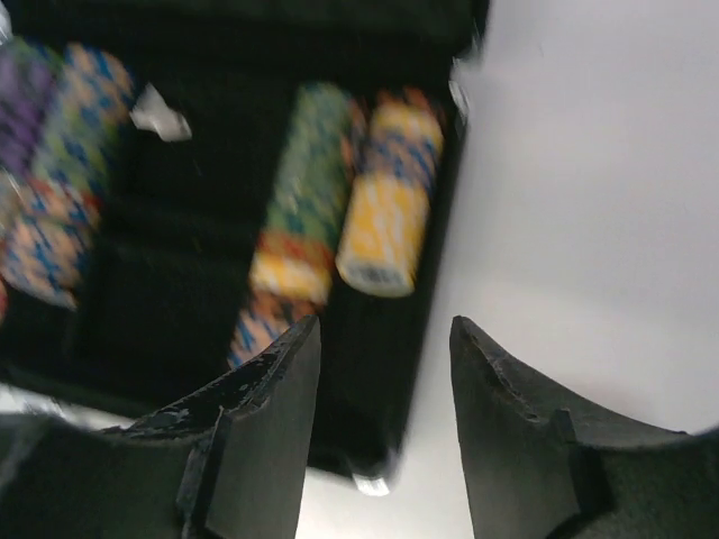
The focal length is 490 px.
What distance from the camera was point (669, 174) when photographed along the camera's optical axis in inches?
10.21

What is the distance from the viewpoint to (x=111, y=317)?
0.297m

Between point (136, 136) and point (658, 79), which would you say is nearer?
point (658, 79)

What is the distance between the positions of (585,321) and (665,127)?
12.1cm

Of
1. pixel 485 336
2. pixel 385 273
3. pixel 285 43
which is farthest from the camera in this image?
pixel 285 43

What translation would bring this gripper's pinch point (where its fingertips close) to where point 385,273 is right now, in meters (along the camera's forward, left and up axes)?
(0.097, -0.006, 0.015)

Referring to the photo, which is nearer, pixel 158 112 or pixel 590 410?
pixel 590 410

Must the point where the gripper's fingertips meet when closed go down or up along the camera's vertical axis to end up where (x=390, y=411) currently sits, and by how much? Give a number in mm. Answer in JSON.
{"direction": "down", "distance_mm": 54}

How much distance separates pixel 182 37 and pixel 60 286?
15.6 cm

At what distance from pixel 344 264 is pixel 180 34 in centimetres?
16.5

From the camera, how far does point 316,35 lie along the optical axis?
26.4cm

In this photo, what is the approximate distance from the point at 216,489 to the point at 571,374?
0.237 meters

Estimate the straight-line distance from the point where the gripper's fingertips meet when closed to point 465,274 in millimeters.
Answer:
134

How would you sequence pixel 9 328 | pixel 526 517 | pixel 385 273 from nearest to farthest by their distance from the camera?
pixel 526 517 < pixel 385 273 < pixel 9 328

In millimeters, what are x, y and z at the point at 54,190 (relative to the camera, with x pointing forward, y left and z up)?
(274, 166, 43)

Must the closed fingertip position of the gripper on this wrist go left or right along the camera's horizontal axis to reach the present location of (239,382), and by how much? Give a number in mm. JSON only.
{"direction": "left", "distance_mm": 31}

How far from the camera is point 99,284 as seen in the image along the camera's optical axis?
0.294m

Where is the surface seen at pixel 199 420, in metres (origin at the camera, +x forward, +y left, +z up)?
(0.074, 0.024, -0.023)

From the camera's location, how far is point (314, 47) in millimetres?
264

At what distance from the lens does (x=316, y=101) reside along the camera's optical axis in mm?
253

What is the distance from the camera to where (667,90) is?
0.266 metres

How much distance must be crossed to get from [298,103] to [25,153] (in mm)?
164

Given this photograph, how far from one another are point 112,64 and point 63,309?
5.79 inches

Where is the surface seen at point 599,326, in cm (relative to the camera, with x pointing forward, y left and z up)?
(25.5, -13.1, -3.1)

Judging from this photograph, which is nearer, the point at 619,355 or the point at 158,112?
the point at 619,355

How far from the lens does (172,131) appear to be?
306mm

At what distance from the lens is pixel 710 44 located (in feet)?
0.870
